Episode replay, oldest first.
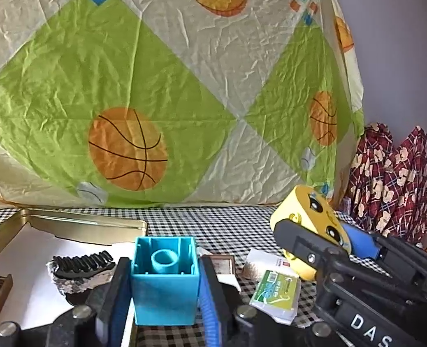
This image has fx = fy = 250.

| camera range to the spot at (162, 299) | 0.105 m |
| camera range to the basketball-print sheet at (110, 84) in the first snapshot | 0.404 m |
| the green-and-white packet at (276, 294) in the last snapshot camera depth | 0.247 m |
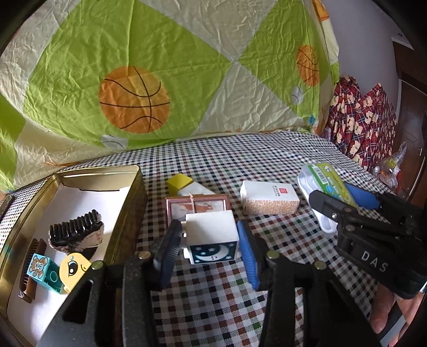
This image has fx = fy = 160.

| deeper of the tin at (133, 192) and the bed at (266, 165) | the bed |
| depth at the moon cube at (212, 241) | 0.109 m |
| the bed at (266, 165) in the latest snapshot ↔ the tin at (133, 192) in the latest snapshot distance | 0.252 m |
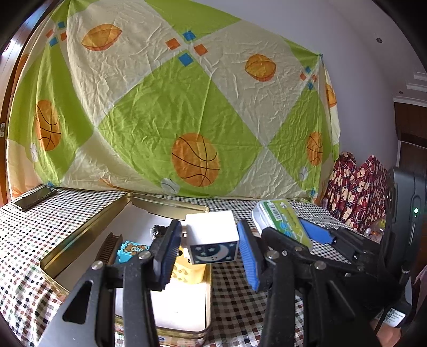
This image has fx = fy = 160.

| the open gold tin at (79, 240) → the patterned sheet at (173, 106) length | 0.394 m |
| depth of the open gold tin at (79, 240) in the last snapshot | 0.175 m |
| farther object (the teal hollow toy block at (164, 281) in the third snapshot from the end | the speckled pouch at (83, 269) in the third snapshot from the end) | the speckled pouch |
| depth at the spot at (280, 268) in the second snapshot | 0.064 m |
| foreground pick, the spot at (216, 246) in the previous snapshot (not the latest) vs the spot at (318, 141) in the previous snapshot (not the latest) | the spot at (216, 246) in the previous snapshot (not the latest) |
